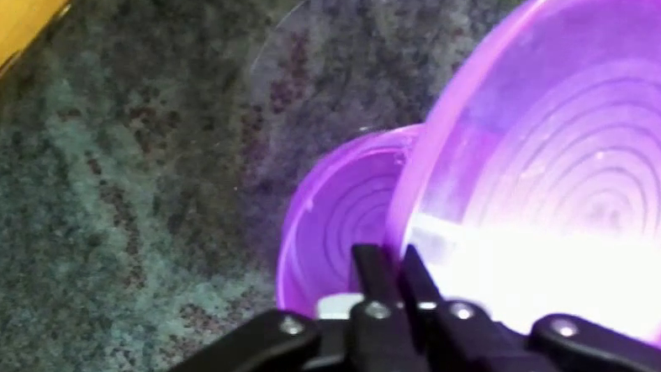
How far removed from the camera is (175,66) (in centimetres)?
24.6

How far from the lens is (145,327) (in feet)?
0.891

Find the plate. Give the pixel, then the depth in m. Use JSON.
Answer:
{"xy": [600, 128], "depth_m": 0.184}

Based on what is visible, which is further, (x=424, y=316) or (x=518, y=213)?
(x=518, y=213)

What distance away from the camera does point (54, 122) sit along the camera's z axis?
0.782ft

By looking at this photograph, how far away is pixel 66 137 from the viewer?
24.1cm

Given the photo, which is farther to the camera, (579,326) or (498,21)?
(498,21)

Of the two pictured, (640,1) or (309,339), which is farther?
(640,1)

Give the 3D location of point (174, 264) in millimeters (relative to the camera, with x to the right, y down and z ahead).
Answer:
(-69, 35, 268)

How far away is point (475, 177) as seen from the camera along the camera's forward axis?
0.584ft

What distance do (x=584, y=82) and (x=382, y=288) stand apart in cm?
8.3

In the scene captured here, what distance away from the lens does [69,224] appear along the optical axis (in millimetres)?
250

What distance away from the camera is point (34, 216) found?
245mm

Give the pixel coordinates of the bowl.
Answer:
(344,220)

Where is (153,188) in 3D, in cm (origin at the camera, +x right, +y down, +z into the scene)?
(-7.5, 0.1, 25.6)

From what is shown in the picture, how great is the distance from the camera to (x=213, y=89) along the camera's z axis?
25.3cm

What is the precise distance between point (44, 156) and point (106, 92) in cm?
3.6

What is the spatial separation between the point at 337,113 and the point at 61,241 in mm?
130

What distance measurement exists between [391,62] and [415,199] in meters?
0.125
